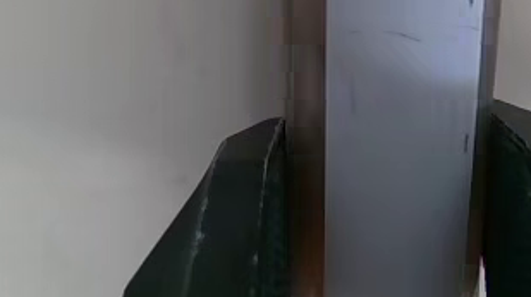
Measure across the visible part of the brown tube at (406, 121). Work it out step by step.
Actual size ≈ 2.4 cm
Edges: (287, 121), (483, 121)
Size in the image = 483 - 287 = 196 px
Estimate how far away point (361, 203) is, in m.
0.080
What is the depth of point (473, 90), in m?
0.078
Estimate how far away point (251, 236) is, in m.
0.067
